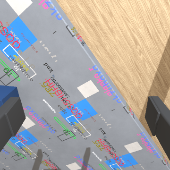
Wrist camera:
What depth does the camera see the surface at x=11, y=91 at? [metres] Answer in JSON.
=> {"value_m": 0.346}
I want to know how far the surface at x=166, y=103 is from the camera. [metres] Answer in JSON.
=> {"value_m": 1.034}
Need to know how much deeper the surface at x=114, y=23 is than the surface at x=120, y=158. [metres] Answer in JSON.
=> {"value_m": 0.430}
